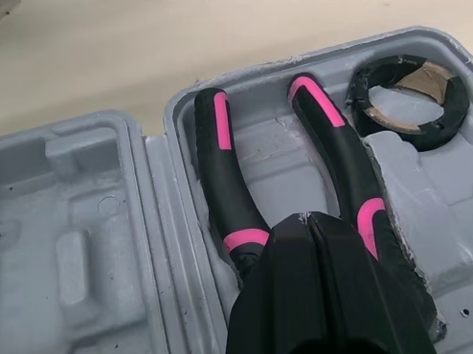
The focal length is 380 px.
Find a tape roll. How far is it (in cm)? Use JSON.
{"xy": [417, 74], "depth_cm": 14.9}
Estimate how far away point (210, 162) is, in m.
0.12
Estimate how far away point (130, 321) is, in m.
0.11
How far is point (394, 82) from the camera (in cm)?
15.1
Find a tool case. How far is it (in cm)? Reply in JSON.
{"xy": [101, 289], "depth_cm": 11.1}
